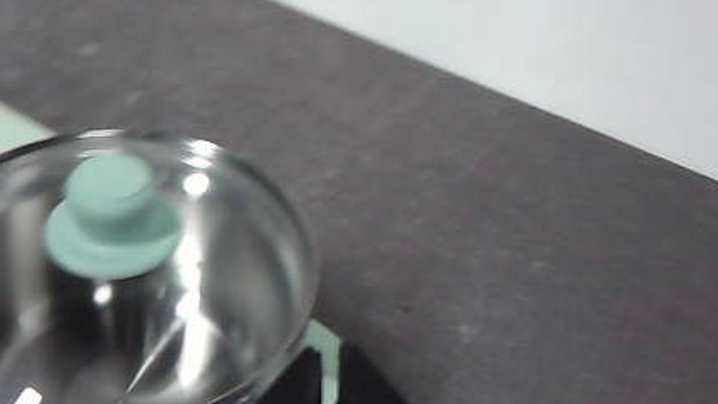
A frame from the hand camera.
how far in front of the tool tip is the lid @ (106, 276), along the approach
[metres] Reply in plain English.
The approach depth from the fingertips to the lid @ (106, 276) is about 0.141 m.

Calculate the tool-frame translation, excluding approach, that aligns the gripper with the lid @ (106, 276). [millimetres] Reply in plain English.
To line the gripper up with the lid @ (106, 276) in its own frame, it should move 80 mm left and 57 mm down.

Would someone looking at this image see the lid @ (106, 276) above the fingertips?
Yes.

